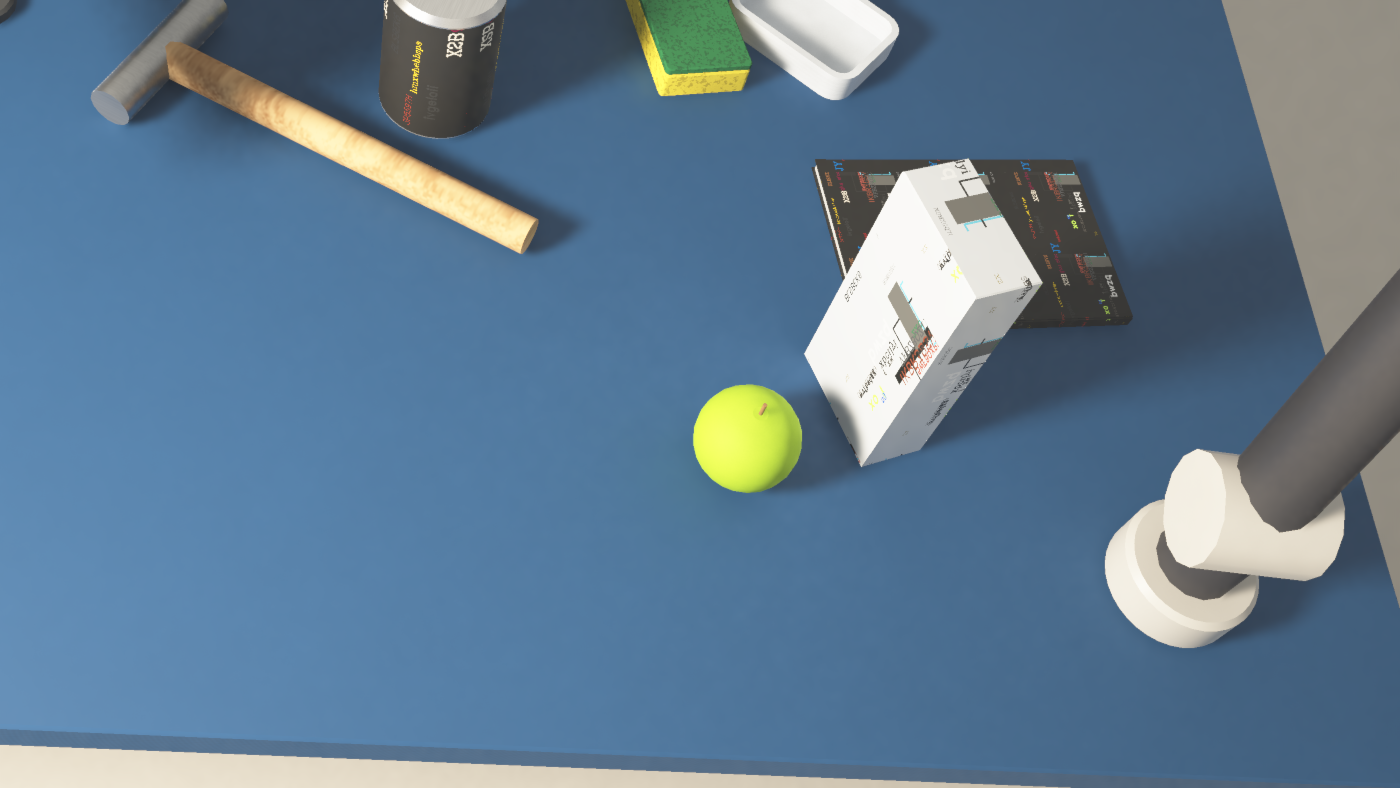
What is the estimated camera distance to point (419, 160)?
0.940 metres

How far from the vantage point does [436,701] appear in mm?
785

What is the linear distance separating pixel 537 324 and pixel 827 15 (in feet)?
1.221

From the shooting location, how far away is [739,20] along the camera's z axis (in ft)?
3.544

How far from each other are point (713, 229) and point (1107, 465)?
0.303m

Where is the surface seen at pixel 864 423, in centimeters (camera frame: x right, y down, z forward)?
(10.1, 1.8, 90.5)

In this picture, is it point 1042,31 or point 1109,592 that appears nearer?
point 1109,592

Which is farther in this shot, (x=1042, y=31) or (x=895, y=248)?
(x=1042, y=31)

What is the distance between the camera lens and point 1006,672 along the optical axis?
0.872 meters

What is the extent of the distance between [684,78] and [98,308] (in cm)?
41.7

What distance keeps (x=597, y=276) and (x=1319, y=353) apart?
0.526 metres

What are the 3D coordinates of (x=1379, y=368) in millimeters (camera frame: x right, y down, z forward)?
(332, -12, 721)

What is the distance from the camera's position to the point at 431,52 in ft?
2.972

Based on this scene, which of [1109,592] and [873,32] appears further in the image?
[873,32]

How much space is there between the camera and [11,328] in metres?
0.839

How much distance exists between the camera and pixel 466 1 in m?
0.898

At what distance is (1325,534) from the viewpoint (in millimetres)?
820
